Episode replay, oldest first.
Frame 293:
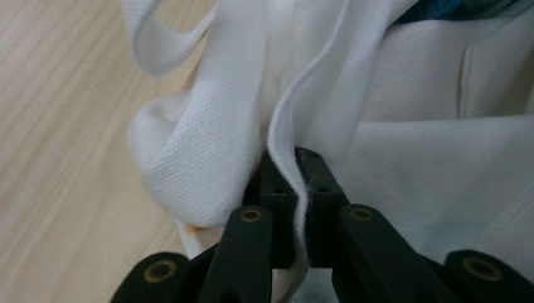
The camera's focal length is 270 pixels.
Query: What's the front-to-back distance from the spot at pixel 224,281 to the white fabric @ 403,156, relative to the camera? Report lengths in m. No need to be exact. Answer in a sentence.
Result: The depth of the white fabric @ 403,156 exceeds that of the spot at pixel 224,281 by 0.05 m.
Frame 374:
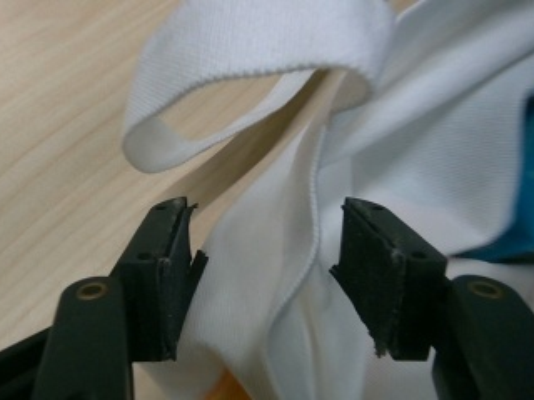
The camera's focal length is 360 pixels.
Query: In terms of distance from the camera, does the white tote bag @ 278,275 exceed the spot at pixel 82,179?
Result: No
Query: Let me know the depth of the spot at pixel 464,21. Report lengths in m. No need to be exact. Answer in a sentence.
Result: The image puts the spot at pixel 464,21 at a depth of 0.16 m.
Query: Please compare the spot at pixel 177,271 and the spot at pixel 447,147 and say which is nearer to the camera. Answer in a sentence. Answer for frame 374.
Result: Of the spot at pixel 447,147 and the spot at pixel 177,271, the one nearer the lens is the spot at pixel 177,271.
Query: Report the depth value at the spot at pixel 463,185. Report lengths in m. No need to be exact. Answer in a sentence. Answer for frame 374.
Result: The z-distance from the camera to the spot at pixel 463,185 is 0.18 m.
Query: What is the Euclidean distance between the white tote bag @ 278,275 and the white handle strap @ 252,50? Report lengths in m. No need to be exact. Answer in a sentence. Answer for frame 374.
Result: The estimated distance from the white handle strap @ 252,50 to the white tote bag @ 278,275 is 0.08 m.
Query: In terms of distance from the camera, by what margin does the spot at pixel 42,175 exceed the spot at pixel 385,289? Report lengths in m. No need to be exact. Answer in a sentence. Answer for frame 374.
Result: Relative to the camera, the spot at pixel 42,175 is deeper than the spot at pixel 385,289 by 0.08 m.
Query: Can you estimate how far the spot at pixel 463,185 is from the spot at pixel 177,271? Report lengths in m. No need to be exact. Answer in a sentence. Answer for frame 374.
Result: The spot at pixel 463,185 lies at a distance from the spot at pixel 177,271 of about 0.15 m.
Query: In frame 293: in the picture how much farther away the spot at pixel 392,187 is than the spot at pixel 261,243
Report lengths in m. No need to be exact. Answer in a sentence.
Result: Relative to the spot at pixel 261,243, the spot at pixel 392,187 is further back by 0.05 m.
